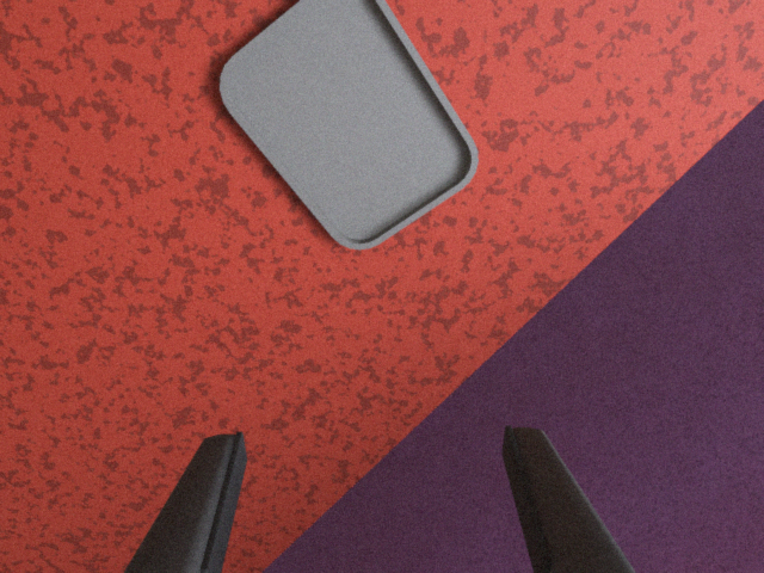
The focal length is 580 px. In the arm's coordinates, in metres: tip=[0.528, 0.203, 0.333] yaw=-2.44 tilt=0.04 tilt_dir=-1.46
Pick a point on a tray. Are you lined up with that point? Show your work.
Tray: at (350, 117)
Going straight down, the gripper lands at: (359, 137)
Offset right in the picture: about -0.006 m
Offset up in the picture: about 0.014 m
Picture right, in the arm's axes = (cos(yaw), sin(yaw)) = (cos(-2.44), sin(-2.44)) = (-0.764, -0.645)
Picture up, in the arm's axes = (-sin(yaw), cos(yaw)) = (0.645, -0.764)
Move = offset right * picture right + offset up * picture up = -0.006 * (-0.764, -0.645) + 0.014 * (0.645, -0.764) = (0.014, -0.007) m
New position = tip + move = (0.528, 0.203) + (0.014, -0.007) = (0.542, 0.196) m
Length of the move = sqrt(0.014^2 + (-0.007)^2) = 0.016 m
Lined up (within 0.02 m)? 0.016 < 0.02, so yes
